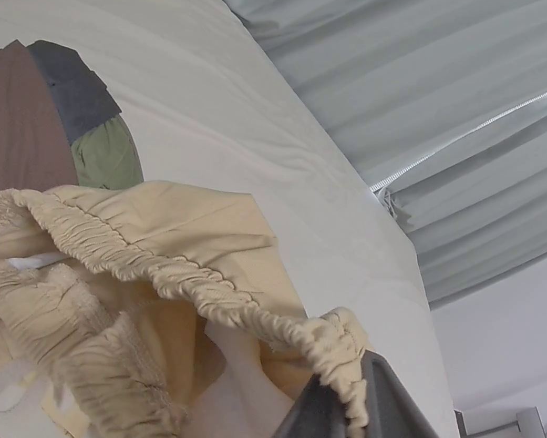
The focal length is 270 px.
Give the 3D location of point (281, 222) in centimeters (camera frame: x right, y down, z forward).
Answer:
(1.6, 0.7, 58.6)

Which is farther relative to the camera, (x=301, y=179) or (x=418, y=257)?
(x=418, y=257)

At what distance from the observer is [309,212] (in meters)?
0.707

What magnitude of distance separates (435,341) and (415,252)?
72.7cm

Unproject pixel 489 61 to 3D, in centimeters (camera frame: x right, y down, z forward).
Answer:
(87.6, -69.2, 80.9)

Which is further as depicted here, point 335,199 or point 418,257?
point 418,257

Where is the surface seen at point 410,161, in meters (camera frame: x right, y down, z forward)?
(0.674, -0.293, 1.231)

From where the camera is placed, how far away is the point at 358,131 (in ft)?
3.938

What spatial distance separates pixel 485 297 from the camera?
1.672 metres

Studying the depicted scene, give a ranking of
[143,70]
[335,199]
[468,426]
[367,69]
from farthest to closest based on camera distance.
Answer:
[468,426], [367,69], [335,199], [143,70]

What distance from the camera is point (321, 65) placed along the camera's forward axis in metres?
1.035

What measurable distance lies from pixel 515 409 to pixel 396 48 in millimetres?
2629

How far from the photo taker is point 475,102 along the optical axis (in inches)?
37.32

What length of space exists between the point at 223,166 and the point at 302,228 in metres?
0.238

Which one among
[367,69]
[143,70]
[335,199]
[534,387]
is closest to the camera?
[143,70]

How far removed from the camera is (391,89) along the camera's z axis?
102.2 cm

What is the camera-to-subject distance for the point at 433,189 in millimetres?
1276

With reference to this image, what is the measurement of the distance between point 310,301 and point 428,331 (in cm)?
88.1

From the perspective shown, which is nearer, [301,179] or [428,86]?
[301,179]

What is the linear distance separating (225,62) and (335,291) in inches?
26.24

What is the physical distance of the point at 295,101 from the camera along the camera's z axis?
1.035 meters

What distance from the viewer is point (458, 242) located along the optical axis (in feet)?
5.008

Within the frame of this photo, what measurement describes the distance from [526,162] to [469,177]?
354 mm
